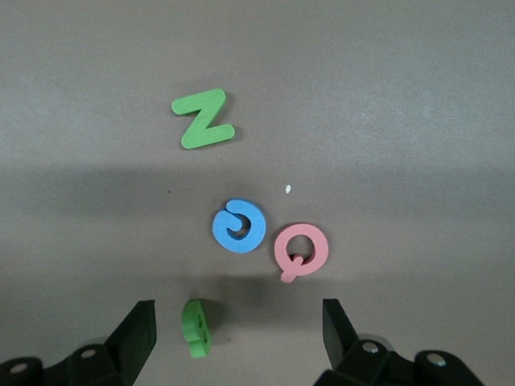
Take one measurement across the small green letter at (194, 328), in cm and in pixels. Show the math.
Real size ~ 3.2 cm
Opposite edges: (188, 301), (202, 356)
Size in pixels = sqrt((202 - 188)**2 + (356 - 301)**2) = 57 px
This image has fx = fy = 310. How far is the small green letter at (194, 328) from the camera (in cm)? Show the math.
Distance = focal length * real size / size in pixels = 310 * 3.2 / 57 = 17.4 cm
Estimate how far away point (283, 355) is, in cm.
20.3
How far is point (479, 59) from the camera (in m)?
0.180
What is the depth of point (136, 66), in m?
0.184
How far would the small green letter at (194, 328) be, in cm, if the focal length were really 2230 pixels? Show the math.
Distance = focal length * real size / size in pixels = 2230 * 3.2 / 57 = 125.2 cm
